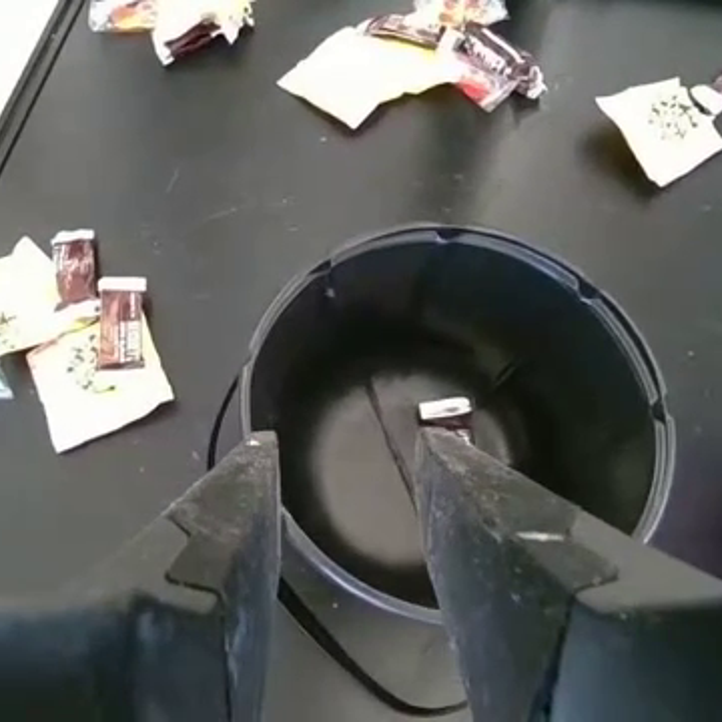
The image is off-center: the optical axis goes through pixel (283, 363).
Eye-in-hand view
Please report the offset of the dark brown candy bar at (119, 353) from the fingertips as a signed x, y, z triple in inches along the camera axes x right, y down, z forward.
(-4.4, -0.8, 11.6)
